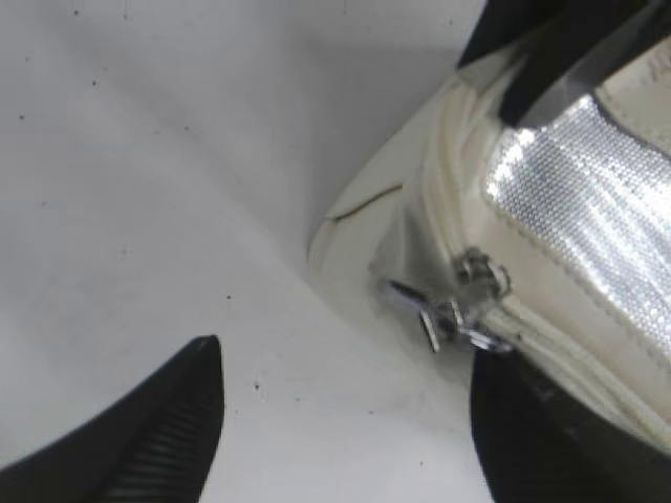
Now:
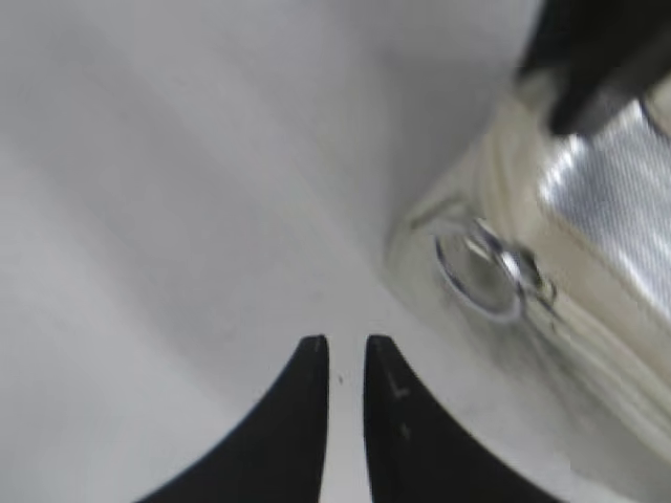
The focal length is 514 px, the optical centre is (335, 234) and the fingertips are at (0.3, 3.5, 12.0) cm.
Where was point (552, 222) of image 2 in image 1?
[500, 220]
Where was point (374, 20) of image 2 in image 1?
out of view
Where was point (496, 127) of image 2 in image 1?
[442, 114]
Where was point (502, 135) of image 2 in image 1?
[449, 123]
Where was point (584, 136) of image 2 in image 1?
[534, 127]
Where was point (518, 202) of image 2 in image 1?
[466, 200]
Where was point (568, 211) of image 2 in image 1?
[517, 206]
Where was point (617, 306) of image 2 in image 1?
[573, 309]
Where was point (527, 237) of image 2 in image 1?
[477, 239]
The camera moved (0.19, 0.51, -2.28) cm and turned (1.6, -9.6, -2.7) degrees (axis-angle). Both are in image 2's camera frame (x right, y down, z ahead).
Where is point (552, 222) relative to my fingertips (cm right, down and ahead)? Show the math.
In image 1: (500, 220)
Lens distortion: small
Corrected for the turn = (500, 220) rotated by (-1.6, 9.6, 2.7) degrees = (602, 244)
Shift in x = 602 - 552 = 50 px
Pixels from centre = 602 - 335 = 267 px
Depth = (focal length * move right - pixels from centre * move ahead) / shift = (514 * 0.19 - 267 * (-2.28)) / 50 = (97.66 - (-608.76)) / 50 = 706.42 / 50 = 14.1 cm
Right of the camera = (x - centre x) * depth / focal length = (552 - 335) * 14.1 / 514 = 6.0 cm
Down from the camera = (y - centre y) * depth / focal length = (222 - 234) * 14.1 / 514 = -0.3 cm
From the fingertips = (right, down, depth) - fingertips = (6.0, -0.3, 14.1) - (0.3, 3.5, 12.0) = (5.7, -3.8, 2.1) cm
Would closing now pinch that exact spot? no
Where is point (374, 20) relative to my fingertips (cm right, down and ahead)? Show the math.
In image 1: out of view, so can't triangulate
Depth by eye ≈ 28.3 cm
Right of the camera = (x - centre x) * depth / focal length = (374 - 335) * 28.3 / 514 = 2.1 cm
Down from the camera = (y - centre y) * depth / focal length = (20 - 234) * 28.3 / 514 = -11.8 cm
From the fingertips = (right, down, depth) - fingertips = (2.1, -11.8, 28.3) - (0.3, 3.5, 12.0) = (1.8, -15.3, 16.3) cm
Would closing now pinch that exact spot? no
